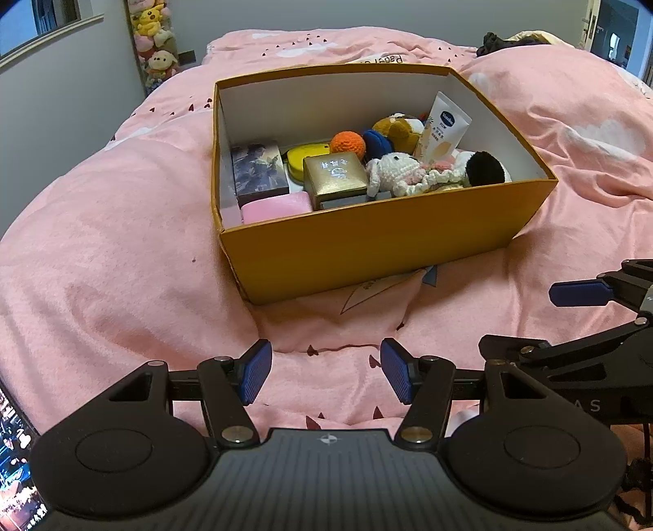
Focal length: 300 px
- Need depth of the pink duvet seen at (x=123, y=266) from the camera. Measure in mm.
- 156 mm
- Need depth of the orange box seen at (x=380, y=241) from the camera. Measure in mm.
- 235 mm
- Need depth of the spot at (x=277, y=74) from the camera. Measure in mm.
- 286 mm
